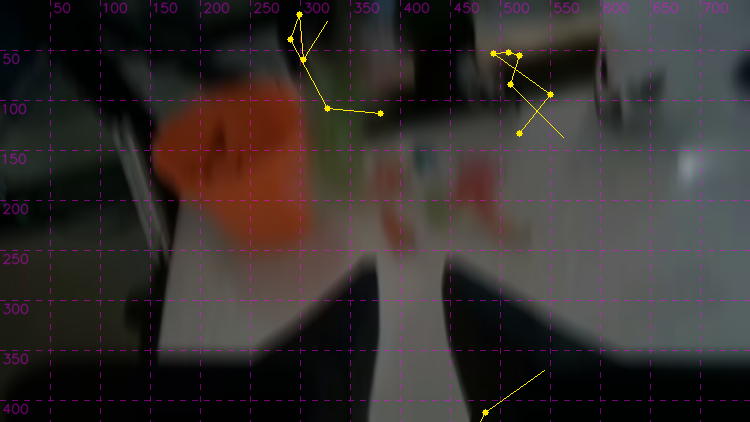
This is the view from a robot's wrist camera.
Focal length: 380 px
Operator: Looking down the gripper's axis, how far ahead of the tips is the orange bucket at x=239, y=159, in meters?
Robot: ~0.335 metres
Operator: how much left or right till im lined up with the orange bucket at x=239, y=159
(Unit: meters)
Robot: 0.171 metres to the left
